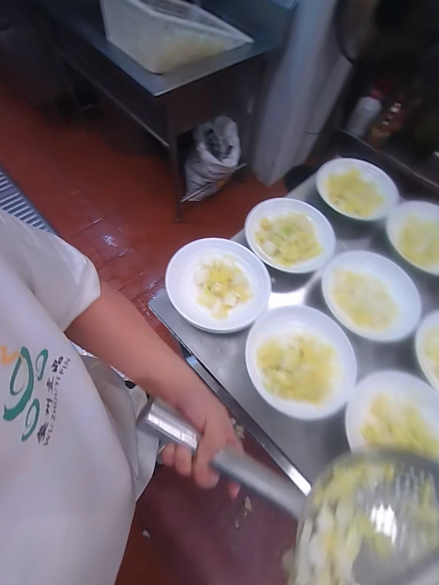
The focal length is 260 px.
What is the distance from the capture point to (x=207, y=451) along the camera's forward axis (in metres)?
0.292

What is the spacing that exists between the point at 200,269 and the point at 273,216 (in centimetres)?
26.3

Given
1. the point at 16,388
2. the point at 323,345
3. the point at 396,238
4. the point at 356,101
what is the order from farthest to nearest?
the point at 356,101 > the point at 396,238 > the point at 323,345 > the point at 16,388

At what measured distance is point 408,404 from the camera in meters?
0.501

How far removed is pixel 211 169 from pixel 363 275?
1161 mm

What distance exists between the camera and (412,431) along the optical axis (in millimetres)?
490

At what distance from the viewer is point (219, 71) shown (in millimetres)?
1101

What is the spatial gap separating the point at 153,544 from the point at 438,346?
1.196 metres

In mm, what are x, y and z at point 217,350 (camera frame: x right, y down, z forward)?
(-5, 130, 580)

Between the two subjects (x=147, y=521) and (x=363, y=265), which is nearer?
(x=363, y=265)

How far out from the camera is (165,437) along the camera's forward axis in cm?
28.6

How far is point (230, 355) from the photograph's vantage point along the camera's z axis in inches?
22.64

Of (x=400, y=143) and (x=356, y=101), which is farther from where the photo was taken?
(x=400, y=143)

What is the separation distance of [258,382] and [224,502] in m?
0.915

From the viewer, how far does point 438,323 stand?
56.4 centimetres

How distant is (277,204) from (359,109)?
125.2 cm

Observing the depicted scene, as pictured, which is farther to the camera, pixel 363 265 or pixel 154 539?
pixel 154 539

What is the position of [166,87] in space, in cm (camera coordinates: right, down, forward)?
(-19.5, -75.8, 95.4)

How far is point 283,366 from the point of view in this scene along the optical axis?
1.713 ft

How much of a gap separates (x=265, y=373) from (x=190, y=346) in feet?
0.581

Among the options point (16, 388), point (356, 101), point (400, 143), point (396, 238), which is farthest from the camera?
point (400, 143)

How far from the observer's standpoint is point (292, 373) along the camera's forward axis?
51.7 cm

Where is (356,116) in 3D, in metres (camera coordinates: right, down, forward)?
(0.778, -0.999, 1.466)
